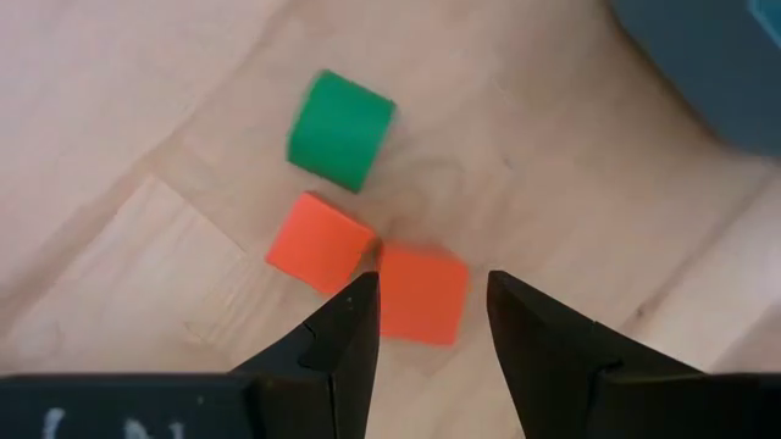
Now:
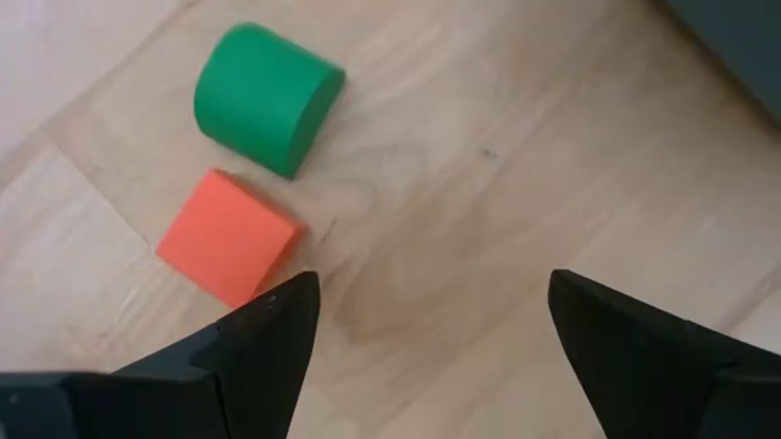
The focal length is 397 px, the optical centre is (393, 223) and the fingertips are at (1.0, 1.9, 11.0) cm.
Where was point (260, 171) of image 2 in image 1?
[331, 186]
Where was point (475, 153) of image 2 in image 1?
[496, 163]
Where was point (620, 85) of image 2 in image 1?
[602, 105]
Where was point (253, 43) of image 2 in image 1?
[333, 87]
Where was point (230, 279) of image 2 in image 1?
[324, 275]
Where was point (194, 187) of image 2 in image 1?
[292, 206]
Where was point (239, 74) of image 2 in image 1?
[327, 116]
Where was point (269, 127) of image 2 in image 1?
[347, 154]
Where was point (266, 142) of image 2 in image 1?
[345, 166]
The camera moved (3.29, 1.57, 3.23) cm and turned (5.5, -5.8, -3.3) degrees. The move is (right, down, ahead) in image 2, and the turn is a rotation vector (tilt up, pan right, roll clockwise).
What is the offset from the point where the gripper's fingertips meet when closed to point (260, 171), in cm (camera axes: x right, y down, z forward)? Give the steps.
Match in image 1: (331, 186)
Lens distortion: small
Corrected for the turn = (331, 186) rotated by (-5.5, 5.8, 3.3) degrees = (373, 222)
Disparity in x = 373 - 260 = 113 px
Pixels from centre = 373 - 393 = -20 px
Depth = (focal length * move right - pixels from centre * move ahead) / disparity = (397 * 3.29 - (-20) * 3.23) / 113 = (1306.13 - (-64.6)) / 113 = 1370.73 / 113 = 12.1 cm
Right of the camera = (x - centre x) * depth / focal length = (260 - 393) * 12.1 / 397 = -4.1 cm
Down from the camera = (y - centre y) * depth / focal length = (171 - 223) * 12.1 / 397 = -1.6 cm
From the fingertips = (right, down, depth) - fingertips = (-4.1, -1.6, 12.1) - (1.0, 1.9, 11.0) = (-5.1, -3.5, 1.1) cm
Between the fingers? no
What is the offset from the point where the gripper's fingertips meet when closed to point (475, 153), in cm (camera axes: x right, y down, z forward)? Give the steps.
Match in image 1: (496, 163)
Lens distortion: small
Corrected for the turn = (496, 163) rotated by (-5.5, 5.8, 3.3) degrees = (541, 208)
Disparity in x = 541 - 475 = 66 px
Pixels from centre = 541 - 393 = 148 px
Depth = (focal length * move right - pixels from centre * move ahead) / disparity = (397 * 3.29 - 148 * 3.23) / 66 = (1306.13 - 478.04) / 66 = 828.09 / 66 = 12.5 cm
Right of the camera = (x - centre x) * depth / focal length = (475 - 393) * 12.5 / 397 = 2.6 cm
Down from the camera = (y - centre y) * depth / focal length = (153 - 223) * 12.5 / 397 = -2.2 cm
From the fingertips = (right, down, depth) - fingertips = (2.6, -2.2, 12.5) - (1.0, 1.9, 11.0) = (1.6, -4.1, 1.5) cm
Between the fingers? no
